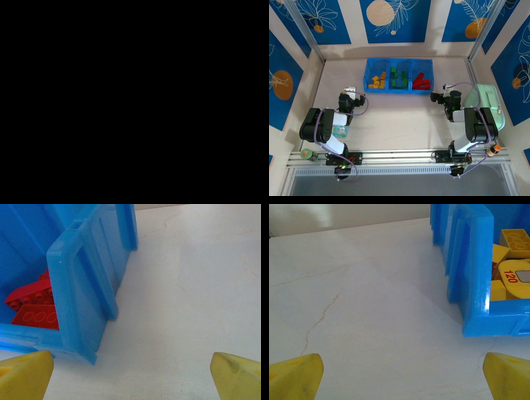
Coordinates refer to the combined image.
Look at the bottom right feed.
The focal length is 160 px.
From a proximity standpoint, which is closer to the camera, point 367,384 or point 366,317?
point 367,384

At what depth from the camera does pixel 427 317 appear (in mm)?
189

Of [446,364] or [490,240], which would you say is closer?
[490,240]

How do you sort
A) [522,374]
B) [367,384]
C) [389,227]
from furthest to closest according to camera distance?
[389,227], [367,384], [522,374]

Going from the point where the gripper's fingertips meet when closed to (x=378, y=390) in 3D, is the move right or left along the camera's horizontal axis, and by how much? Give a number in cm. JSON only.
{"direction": "left", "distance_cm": 2.0}

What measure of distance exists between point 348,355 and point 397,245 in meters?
0.218

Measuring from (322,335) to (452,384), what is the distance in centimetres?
14.8

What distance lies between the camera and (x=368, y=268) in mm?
263

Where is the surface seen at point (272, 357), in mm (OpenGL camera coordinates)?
(-139, -61, -173)

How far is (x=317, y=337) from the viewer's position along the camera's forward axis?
185mm

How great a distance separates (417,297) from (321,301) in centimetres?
13.3

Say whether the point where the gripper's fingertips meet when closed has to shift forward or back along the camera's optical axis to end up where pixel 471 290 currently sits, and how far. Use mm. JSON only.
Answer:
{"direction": "forward", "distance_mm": 24}

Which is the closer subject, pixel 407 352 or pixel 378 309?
pixel 407 352

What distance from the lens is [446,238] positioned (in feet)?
0.719

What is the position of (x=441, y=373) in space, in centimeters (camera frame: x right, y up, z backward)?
(3.8, -6.6, -14.7)

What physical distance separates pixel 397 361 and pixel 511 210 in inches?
11.42

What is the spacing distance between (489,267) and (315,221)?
0.429 meters

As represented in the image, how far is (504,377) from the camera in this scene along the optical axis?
0.075m

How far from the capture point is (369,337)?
178 mm

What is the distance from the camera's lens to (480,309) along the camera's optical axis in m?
0.117

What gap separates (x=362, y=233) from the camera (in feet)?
1.144

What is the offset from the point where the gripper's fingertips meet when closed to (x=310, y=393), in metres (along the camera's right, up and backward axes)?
(-0.049, -0.014, 0.009)

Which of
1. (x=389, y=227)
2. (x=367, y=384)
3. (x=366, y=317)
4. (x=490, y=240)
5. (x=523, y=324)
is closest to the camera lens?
(x=490, y=240)

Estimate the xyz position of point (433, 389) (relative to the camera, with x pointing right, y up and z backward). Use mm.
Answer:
(29, -77, -138)

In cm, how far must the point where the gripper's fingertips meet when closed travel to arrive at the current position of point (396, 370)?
6.6

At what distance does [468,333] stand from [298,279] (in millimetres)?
265

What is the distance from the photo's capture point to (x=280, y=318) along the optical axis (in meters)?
0.209
